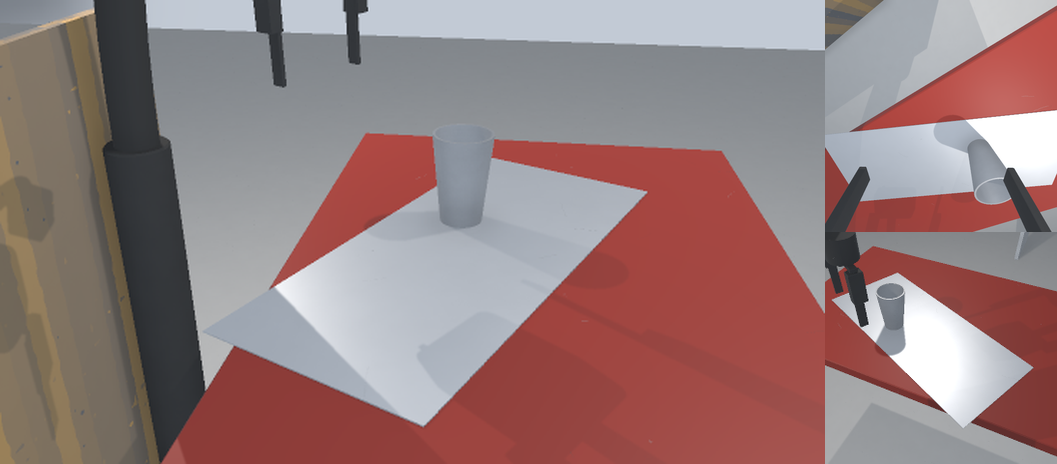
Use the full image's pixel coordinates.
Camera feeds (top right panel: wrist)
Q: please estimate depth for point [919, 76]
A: Around 0.966 m.
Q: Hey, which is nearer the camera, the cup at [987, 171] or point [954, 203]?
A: The cup at [987, 171].
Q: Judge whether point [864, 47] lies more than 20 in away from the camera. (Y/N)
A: Y.
